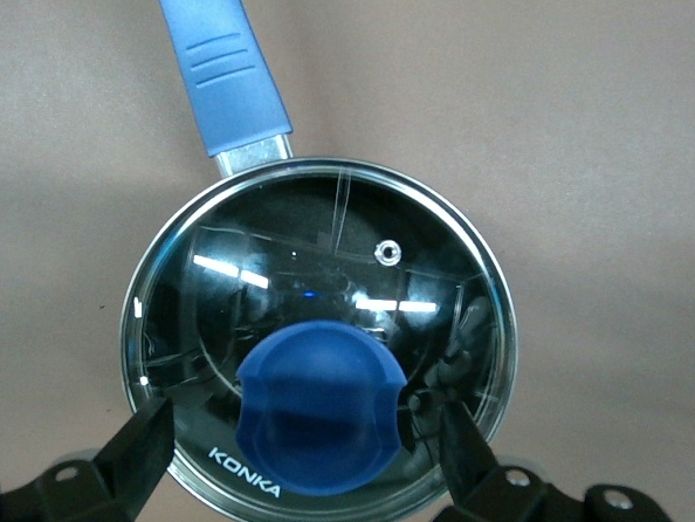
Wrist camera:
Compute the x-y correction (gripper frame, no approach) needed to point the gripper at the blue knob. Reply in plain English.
Lining up the fingers on the blue knob means moving them 0.6 cm to the right and 1.9 cm up.
